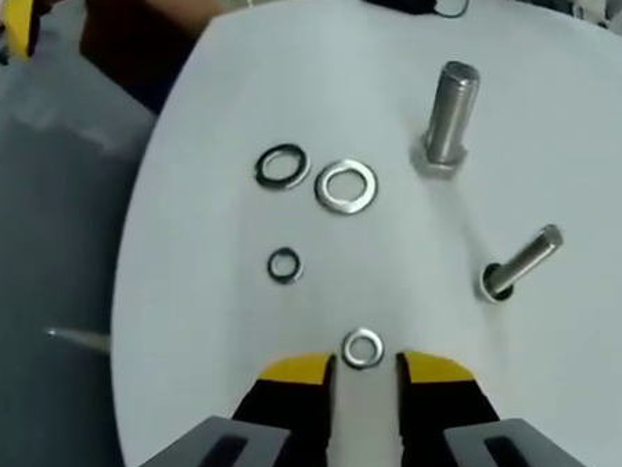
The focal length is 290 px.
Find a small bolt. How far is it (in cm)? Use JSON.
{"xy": [520, 262], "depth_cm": 10.1}
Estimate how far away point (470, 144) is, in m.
0.18
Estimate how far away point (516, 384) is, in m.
0.11
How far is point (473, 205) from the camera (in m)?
0.16
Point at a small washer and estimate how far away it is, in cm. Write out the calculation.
Position in the image: (363, 349)
Edges: (341, 348), (383, 348)
Size in pixels = 383 - 341 = 42 px
True size ≈ 1.9 cm
Depth = focal length × true size / size in pixels = 290 × 1.9 / 42 = 13.1 cm
